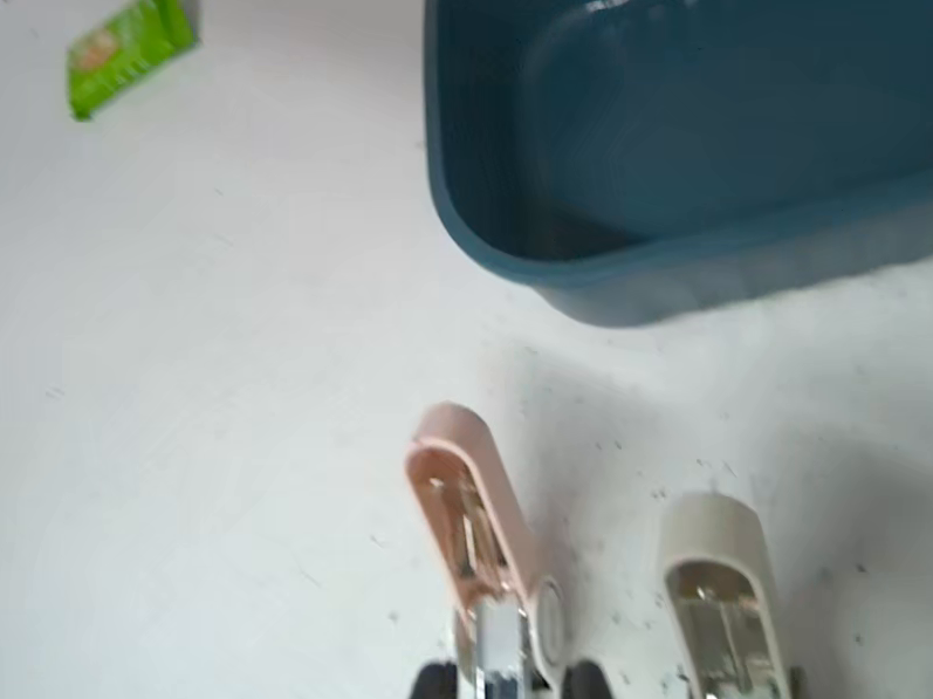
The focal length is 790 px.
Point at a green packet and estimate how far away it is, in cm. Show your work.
Position in the image: (151, 31)
Endpoints: (68, 89), (183, 8)
Size in pixels = √((183 - 68)² + (89 - 8)²) = 141 px
Physical size ≈ 7.8 cm
Distance = focal length × physical size / size in pixels = 790 × 7.8 / 141 = 43.7 cm
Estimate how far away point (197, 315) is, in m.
0.351
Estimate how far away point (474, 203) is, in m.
0.250
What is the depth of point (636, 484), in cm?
24.5
